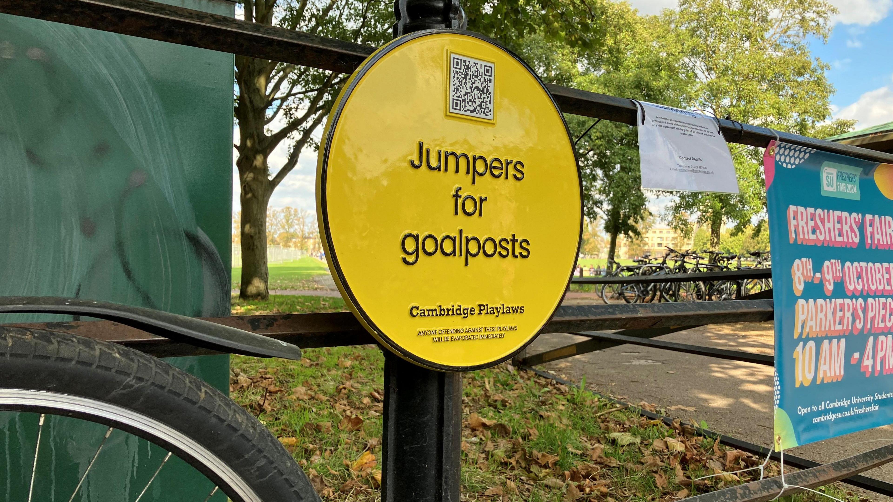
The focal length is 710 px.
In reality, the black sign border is 42 cm wide.
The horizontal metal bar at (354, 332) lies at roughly 95 cm from the camera.
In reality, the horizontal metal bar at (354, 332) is 4 cm wide.
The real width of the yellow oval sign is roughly 35 cm.
